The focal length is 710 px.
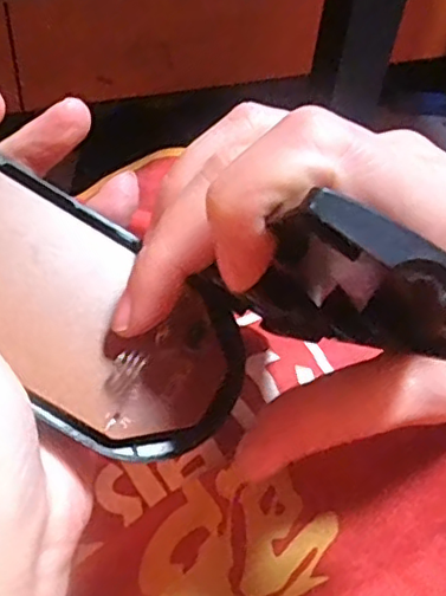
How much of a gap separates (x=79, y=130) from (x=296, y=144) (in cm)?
7.2

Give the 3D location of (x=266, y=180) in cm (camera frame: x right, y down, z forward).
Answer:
(0.8, -2.2, 13.0)

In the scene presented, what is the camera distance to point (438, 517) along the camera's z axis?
0.601 ft

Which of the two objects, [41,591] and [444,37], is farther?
[444,37]

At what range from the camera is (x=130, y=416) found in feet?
0.55

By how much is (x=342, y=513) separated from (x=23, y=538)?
3.77 inches

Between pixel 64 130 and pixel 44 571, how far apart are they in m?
0.10

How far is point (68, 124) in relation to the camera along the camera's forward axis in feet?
0.58

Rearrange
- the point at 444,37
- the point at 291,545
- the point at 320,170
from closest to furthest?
the point at 320,170
the point at 291,545
the point at 444,37

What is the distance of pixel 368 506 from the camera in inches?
8.05

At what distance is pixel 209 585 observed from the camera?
19.7cm

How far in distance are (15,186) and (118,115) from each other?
1227mm

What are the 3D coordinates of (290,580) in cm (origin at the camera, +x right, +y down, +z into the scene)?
(1.7, 7.3, 19.0)

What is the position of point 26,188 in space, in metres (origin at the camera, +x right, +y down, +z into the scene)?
(-0.050, -0.028, 0.179)

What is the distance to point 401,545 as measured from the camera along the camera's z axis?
18.0 cm

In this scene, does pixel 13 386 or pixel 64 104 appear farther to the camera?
pixel 64 104

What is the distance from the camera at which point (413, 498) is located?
197 mm

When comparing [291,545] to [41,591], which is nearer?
[41,591]

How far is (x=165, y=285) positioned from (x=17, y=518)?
0.184ft

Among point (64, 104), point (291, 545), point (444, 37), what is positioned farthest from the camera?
point (444, 37)

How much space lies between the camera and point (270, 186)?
0.427 feet

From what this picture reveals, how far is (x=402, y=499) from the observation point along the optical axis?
7.81 inches

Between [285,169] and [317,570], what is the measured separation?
0.11 meters
